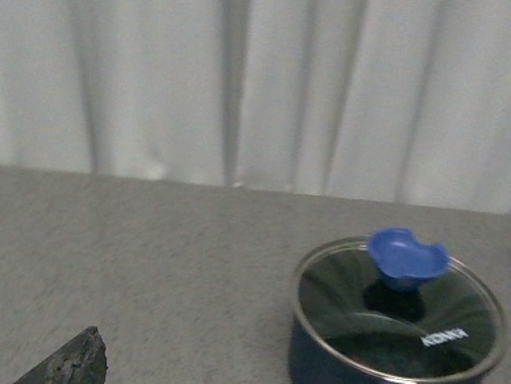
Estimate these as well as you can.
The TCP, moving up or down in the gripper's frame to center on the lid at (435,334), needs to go 7.4 inches down.
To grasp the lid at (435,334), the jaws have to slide right.
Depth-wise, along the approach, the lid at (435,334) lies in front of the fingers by 9.3 inches.
